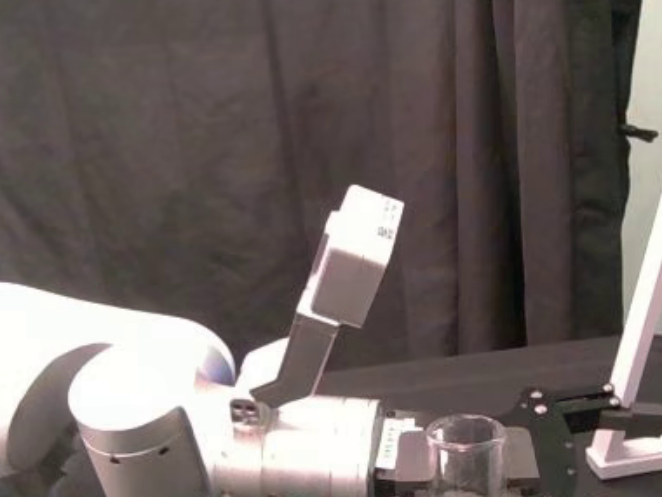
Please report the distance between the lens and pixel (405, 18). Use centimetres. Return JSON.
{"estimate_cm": 106.2}
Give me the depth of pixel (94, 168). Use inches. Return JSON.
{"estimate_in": 48.5}
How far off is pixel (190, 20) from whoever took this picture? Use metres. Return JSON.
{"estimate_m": 1.139}
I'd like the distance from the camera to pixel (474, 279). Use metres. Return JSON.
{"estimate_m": 1.002}
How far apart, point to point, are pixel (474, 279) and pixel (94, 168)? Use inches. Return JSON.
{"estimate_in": 26.8}
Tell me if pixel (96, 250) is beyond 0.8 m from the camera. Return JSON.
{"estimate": true}
